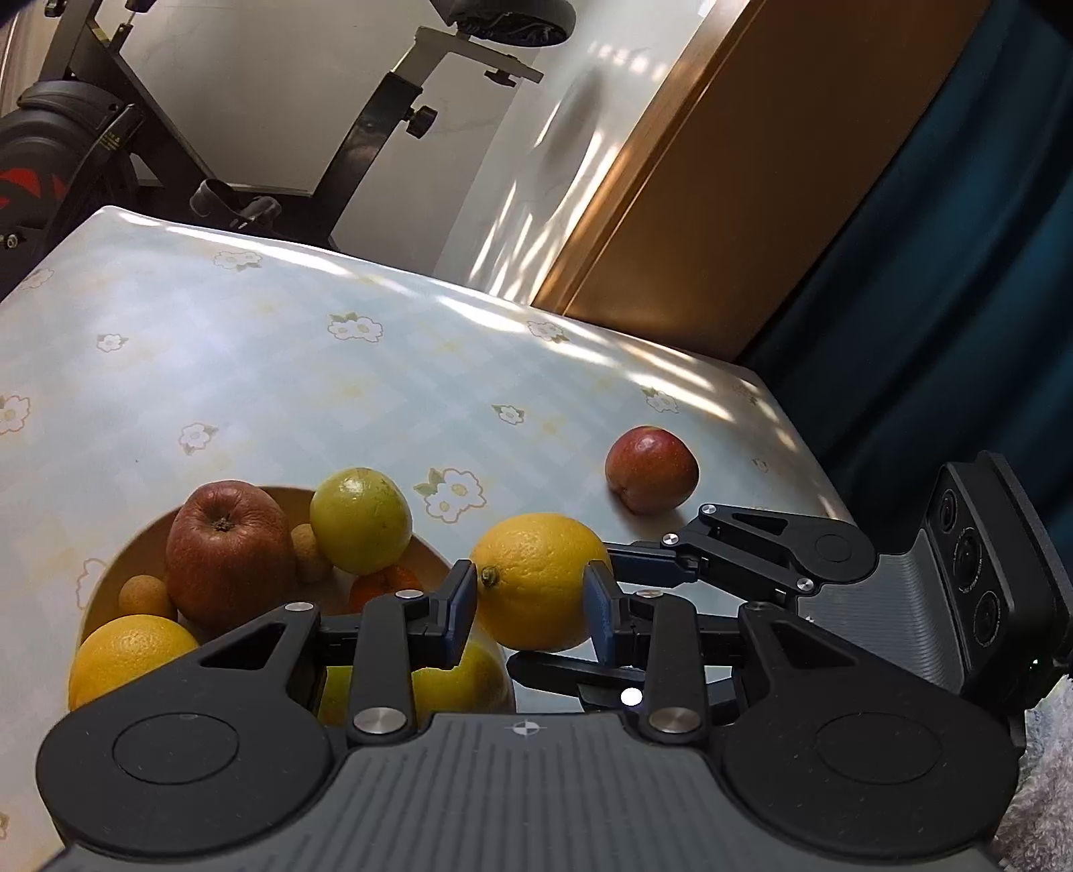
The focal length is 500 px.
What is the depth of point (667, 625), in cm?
8.8
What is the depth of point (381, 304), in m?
0.404
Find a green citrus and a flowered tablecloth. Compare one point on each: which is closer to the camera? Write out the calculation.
Green citrus: at (361, 520), depth ~ 19.9 cm
Flowered tablecloth: at (269, 349), depth ~ 31.4 cm
Comparison: 19.9 < 31.4
Closer: green citrus
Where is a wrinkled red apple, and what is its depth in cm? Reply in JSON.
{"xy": [229, 554], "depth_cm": 16.0}
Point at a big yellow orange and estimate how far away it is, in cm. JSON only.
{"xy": [537, 581], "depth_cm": 15.9}
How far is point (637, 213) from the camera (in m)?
0.491
